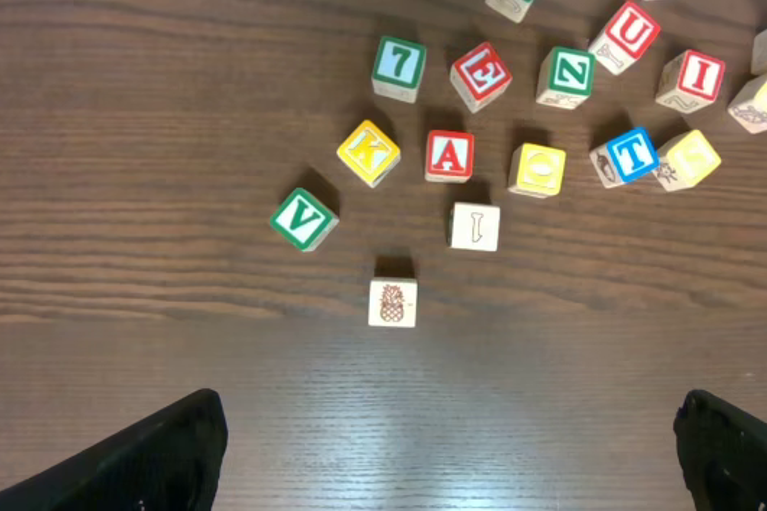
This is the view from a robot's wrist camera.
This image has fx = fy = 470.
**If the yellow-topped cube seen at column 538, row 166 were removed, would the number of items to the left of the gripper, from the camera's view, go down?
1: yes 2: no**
2

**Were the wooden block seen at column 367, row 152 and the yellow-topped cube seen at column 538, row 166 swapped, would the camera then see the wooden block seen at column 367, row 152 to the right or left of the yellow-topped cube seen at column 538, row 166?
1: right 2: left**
1

